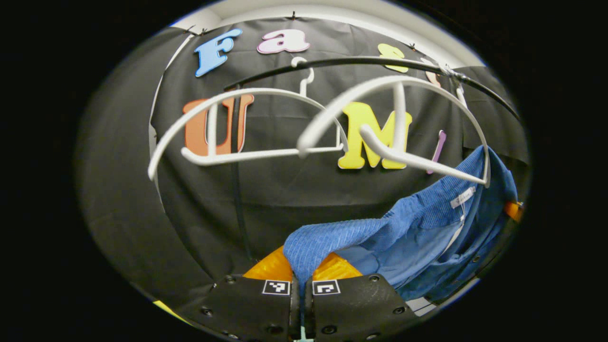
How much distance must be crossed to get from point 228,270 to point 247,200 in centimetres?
61.7

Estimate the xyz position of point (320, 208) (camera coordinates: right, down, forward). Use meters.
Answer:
(0.069, 0.151, 0.589)

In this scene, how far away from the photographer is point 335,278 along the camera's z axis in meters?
0.074

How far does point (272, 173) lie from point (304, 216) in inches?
9.22

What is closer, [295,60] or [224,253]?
[295,60]

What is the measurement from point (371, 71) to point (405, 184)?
62.2 centimetres

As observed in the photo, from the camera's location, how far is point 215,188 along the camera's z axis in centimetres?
49.6

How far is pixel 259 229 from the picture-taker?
578mm

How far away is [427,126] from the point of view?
1.798 ft

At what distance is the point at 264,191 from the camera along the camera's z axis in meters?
0.544

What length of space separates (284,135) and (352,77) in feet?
1.304

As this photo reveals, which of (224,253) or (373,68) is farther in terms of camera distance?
(224,253)

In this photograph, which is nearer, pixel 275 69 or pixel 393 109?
pixel 275 69

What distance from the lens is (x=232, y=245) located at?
60.3cm

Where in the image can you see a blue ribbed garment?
[427,228]

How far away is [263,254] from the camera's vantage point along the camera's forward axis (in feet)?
2.041

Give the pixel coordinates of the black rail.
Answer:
[361,61]

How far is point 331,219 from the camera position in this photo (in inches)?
23.85

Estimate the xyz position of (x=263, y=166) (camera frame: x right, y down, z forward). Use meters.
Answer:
(-0.142, -0.034, 0.522)

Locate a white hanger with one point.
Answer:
(403, 118)
